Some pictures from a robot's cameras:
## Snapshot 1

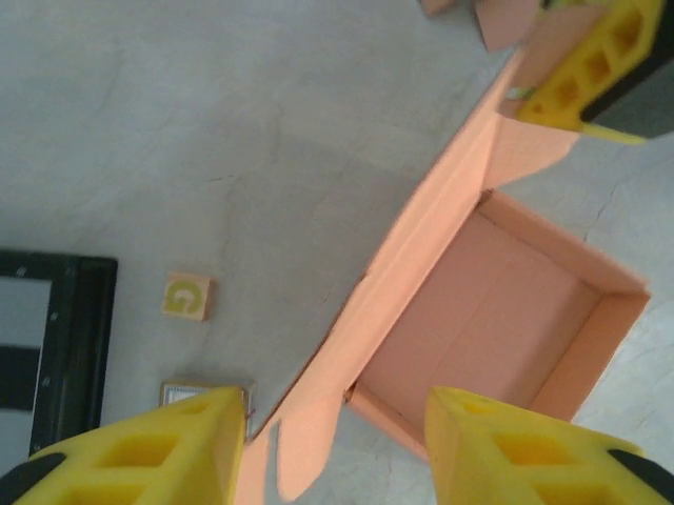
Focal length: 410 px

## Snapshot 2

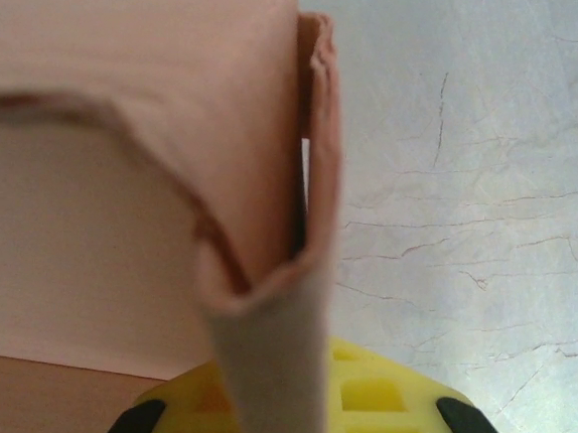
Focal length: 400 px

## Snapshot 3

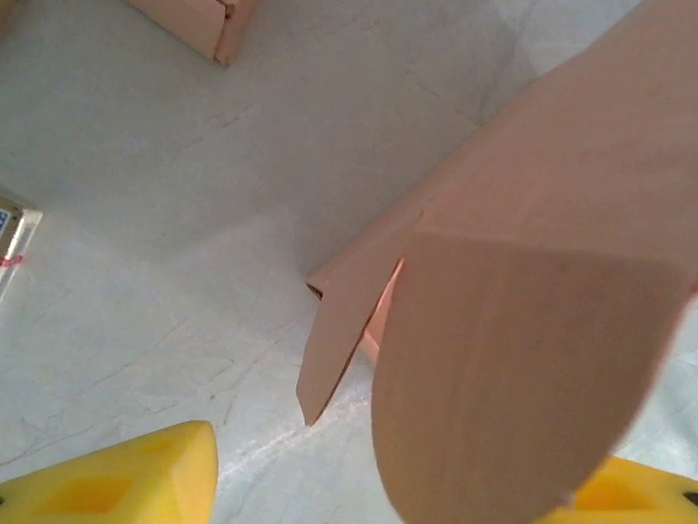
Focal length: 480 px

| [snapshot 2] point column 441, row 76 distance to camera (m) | 0.188 |
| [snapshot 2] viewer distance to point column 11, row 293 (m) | 0.145 |
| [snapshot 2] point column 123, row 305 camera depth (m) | 0.151 |
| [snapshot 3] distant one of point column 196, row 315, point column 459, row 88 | point column 459, row 88 |
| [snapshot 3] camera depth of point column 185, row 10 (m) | 0.145 |
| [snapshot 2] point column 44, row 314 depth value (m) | 0.148 |
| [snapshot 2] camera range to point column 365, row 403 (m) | 0.073 |
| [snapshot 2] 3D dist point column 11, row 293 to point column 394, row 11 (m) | 0.195 |
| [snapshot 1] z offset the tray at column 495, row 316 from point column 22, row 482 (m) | 0.216 |
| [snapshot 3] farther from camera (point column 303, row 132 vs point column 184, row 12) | point column 303, row 132 |
